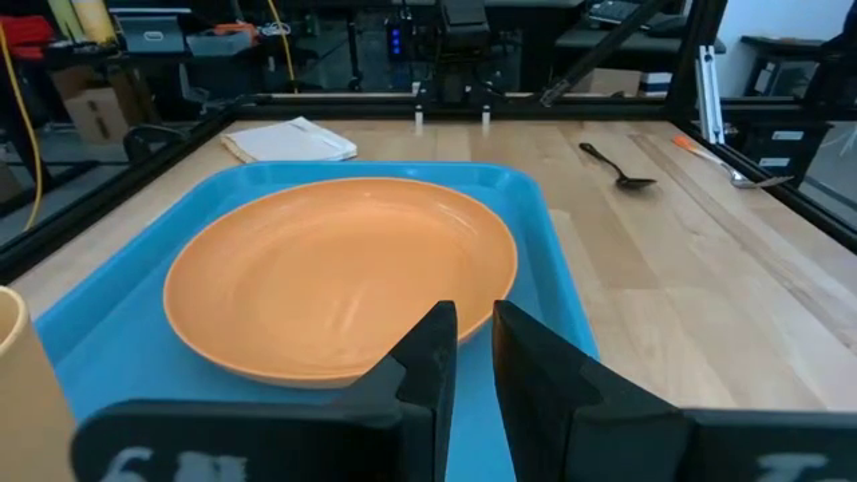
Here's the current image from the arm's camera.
Which direction along the image's vertical axis must the gripper shift to point at the tray at pixel (121, 356)? -> Down
Which way is the cup at pixel (36, 422) from the fingertips, left or right, and how far? -> Left by 15.5cm
how far is the hand from the plate at pixel (308, 279) at the finger tips -> 26.4cm
Left or right: where is the tray at pixel (121, 356) relative to the jaws? -> Left
do i go right to grab the dark spoon at pixel (626, 182)? -> Yes
Tool tip moves 23cm along its heading. Still short of the dark spoon at pixel (626, 182) afterwards? -> Yes
how far is the tray at pixel (121, 356) in front of gripper along the direction its pointing -> 14.3cm
